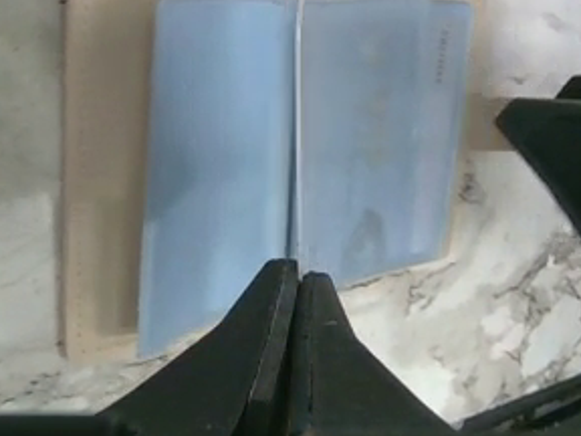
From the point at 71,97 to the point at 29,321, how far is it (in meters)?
0.06

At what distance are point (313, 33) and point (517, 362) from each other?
0.22 m

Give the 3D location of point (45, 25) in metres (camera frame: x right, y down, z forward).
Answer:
(-0.057, -0.045, 0.186)

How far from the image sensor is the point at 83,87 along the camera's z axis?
0.20 metres

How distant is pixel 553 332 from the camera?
15.76 inches

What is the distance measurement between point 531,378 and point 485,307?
0.243ft

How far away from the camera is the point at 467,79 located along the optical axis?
0.29 m

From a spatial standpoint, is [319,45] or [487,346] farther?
[487,346]

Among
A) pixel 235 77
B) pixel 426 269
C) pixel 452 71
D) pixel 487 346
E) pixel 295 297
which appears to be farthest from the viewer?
pixel 487 346

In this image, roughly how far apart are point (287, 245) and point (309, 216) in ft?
0.04

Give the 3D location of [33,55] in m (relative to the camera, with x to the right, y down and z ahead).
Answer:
(-0.060, -0.038, 0.186)

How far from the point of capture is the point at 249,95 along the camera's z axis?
0.750 feet

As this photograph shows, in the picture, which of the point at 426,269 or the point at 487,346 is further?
the point at 487,346

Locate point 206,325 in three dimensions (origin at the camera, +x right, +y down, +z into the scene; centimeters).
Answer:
(-2.5, 3.2, 24.0)

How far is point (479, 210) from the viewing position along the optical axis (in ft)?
1.06

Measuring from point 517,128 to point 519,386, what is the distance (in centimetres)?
18.3

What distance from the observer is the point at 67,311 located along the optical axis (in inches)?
8.38

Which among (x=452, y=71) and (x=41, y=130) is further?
(x=452, y=71)

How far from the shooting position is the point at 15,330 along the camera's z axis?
20.5 centimetres

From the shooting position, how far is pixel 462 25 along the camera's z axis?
0.28 m

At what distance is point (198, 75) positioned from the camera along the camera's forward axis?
216 mm

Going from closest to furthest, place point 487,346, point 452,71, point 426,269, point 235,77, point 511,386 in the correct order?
1. point 235,77
2. point 452,71
3. point 426,269
4. point 487,346
5. point 511,386

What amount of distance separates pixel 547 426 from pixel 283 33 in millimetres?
297
